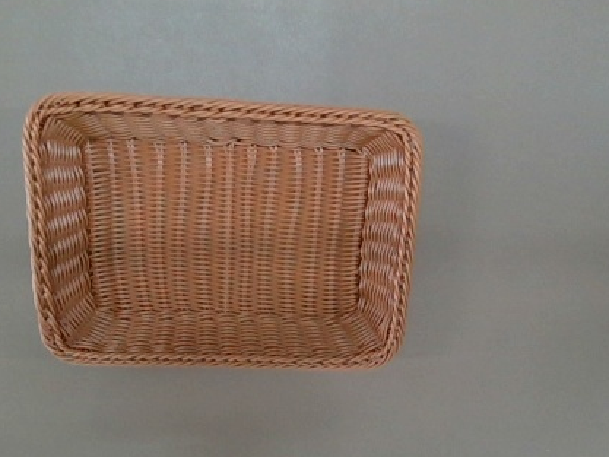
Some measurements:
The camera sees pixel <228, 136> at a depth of 53.3 cm.
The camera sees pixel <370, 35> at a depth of 55.2 cm.
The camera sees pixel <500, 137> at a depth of 58.4 cm.
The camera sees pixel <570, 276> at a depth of 62.1 cm.
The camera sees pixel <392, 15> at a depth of 55.1 cm.
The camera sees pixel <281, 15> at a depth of 53.9 cm.
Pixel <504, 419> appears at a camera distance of 64.5 cm.
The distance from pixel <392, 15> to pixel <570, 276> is 33.2 cm.
